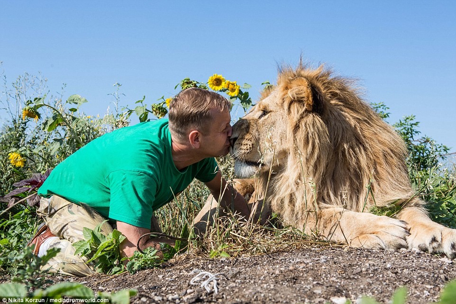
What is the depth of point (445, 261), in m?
2.62
